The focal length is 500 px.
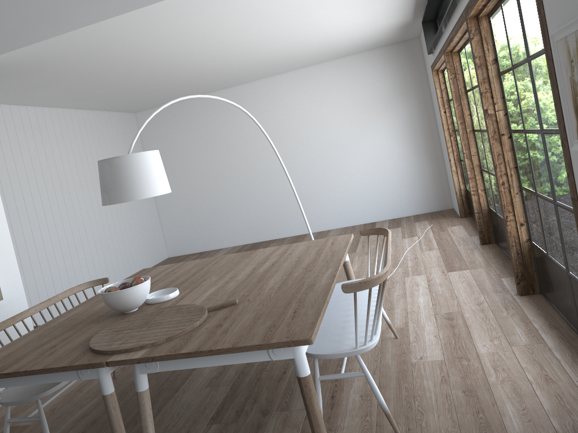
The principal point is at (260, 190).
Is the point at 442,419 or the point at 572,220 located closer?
the point at 442,419

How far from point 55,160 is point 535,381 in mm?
6332

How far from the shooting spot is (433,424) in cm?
248

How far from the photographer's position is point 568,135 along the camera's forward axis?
208 centimetres

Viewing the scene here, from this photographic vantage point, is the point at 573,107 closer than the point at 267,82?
Yes

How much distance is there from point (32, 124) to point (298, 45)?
373 cm

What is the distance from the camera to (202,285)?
10.6 feet

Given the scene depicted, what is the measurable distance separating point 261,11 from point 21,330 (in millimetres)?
3609

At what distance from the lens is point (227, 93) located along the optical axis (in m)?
8.95

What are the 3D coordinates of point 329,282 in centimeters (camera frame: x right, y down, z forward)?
(37, 50, 266)

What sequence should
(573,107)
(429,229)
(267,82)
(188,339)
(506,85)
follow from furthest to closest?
(267,82), (429,229), (506,85), (188,339), (573,107)

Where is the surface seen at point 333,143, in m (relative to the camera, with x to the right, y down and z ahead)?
(1.26, -0.80, 8.57)

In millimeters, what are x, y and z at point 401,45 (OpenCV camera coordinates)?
(2288, -2338, 8098)

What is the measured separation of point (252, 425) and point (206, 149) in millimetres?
6738

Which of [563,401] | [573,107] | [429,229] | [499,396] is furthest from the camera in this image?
[429,229]

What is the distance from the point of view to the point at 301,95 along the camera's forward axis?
8614 millimetres

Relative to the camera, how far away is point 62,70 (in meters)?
5.30

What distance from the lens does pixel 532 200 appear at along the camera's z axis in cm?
351

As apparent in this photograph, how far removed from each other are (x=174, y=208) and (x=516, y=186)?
674 centimetres

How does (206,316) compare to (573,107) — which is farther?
(206,316)

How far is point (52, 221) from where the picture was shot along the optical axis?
22.1 ft

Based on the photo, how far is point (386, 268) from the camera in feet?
8.13

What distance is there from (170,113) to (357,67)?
3470 mm
